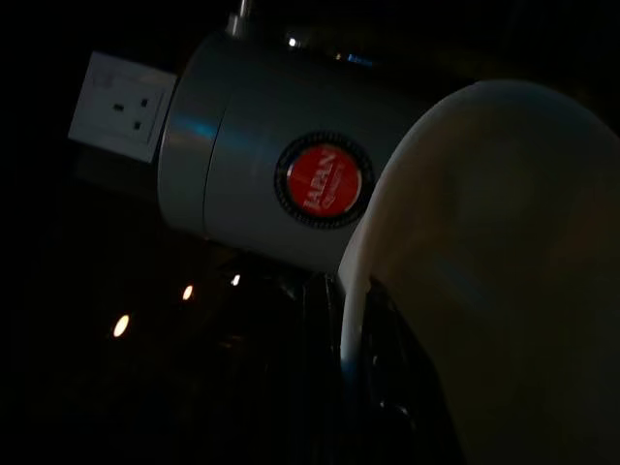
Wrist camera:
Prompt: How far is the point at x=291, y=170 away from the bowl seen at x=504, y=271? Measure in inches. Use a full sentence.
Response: Taking depth into account, the point at x=291, y=170 and the bowl seen at x=504, y=271 are 4.1 in apart.

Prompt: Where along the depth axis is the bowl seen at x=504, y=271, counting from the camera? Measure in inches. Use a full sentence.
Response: From the look of it, the bowl seen at x=504, y=271 is 5.4 in from the camera.

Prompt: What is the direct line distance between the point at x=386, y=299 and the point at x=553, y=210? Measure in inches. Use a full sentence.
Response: The straight-line distance between the point at x=386, y=299 and the point at x=553, y=210 is 3.1 in.

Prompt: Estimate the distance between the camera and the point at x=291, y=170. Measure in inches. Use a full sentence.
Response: The point at x=291, y=170 is at a depth of 7.5 in.

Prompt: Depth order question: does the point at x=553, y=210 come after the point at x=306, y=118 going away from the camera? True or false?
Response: False.

